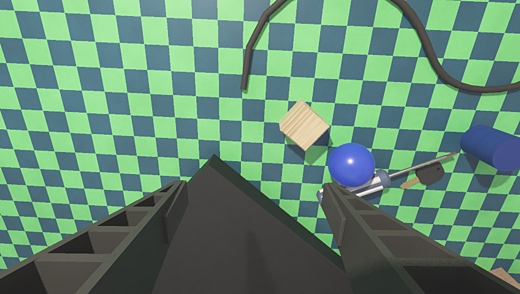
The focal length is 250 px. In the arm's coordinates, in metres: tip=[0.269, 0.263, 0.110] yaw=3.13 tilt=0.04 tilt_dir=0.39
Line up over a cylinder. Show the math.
Cylinder: at (492, 147)
Going straight down, the gripper lands at: (261, 126)
Gap right in the picture ~ 0.200 m
Gap up in the picture ~ -0.002 m
Picture right, in the arm's axes = (cos(yaw), sin(yaw)) = (cos(3.13), sin(3.13)) = (-1.000, 0.012)
Picture up, in the arm's axes = (-sin(yaw), cos(yaw)) = (-0.012, -1.000)
Move = gap right * picture right + gap up * picture up = 0.200 * (-1.000, 0.012) + (-0.002) * (-0.012, -1.000) = (-0.200, 0.004) m
Target = tip + move = (0.269, 0.263) + (-0.200, 0.004) = (0.069, 0.267) m
Length of the move = sqrt((-0.200)**2 + 0.004**2) = 0.200 m
Lined up already (within 0.02 m)? 0.200 >= 0.02, so no
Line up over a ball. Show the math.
Ball: at (351, 165)
Going straight down, the gripper lands at: (261, 126)
Gap right in the picture ~ 0.081 m
Gap up in the picture ~ -0.020 m
Picture right, in the arm's axes = (cos(yaw), sin(yaw)) = (cos(3.13), sin(3.13)) = (-1.000, 0.012)
Picture up, in the arm's axes = (-sin(yaw), cos(yaw)) = (-0.012, -1.000)
Move = gap right * picture right + gap up * picture up = 0.081 * (-1.000, 0.012) + (-0.020) * (-0.012, -1.000) = (-0.081, 0.021) m
Target = tip + move = (0.269, 0.263) + (-0.081, 0.021) = (0.188, 0.284) m
Length of the move = sqrt((-0.081)**2 + 0.021**2) = 0.084 m
Lined up already (within 0.02 m)? 0.084 >= 0.02, so no
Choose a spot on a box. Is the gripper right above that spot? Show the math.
Box: at (244, 244)
Going straight down, the gripper lands at: (261, 126)
Gap right in the picture ~ -0.015 m
Gap up in the picture ~ -0.125 m
Picture right, in the arm's axes = (cos(yaw), sin(yaw)) = (cos(3.13), sin(3.13)) = (-1.000, 0.012)
Picture up, in the arm's axes = (-sin(yaw), cos(yaw)) = (-0.012, -1.000)
Move = gap right * picture right + gap up * picture up = -0.015 * (-1.000, 0.012) + (-0.125) * (-0.012, -1.000) = (0.017, 0.125) m
Target = tip + move = (0.269, 0.263) + (0.017, 0.125) = (0.286, 0.388) m
Length of the move = sqrt(0.017**2 + 0.125**2) = 0.126 m
Lined up (within 0.02 m)? 0.126 >= 0.02, so no
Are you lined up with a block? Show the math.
Block: at (303, 125)
Going straight down, the gripper lands at: (261, 126)
Gap right in the picture ~ 0.037 m
Gap up in the picture ~ 0.011 m
Picture right, in the arm's axes = (cos(yaw), sin(yaw)) = (cos(3.13), sin(3.13)) = (-1.000, 0.012)
Picture up, in the arm's axes = (-sin(yaw), cos(yaw)) = (-0.012, -1.000)
Move = gap right * picture right + gap up * picture up = 0.037 * (-1.000, 0.012) + 0.011 * (-0.012, -1.000) = (-0.037, -0.011) m
Target = tip + move = (0.269, 0.263) + (-0.037, -0.011) = (0.232, 0.252) m
Length of the move = sqrt((-0.037)**2 + (-0.011)**2) = 0.039 m
Lined up (within 0.02 m)? 0.039 >= 0.02, so no
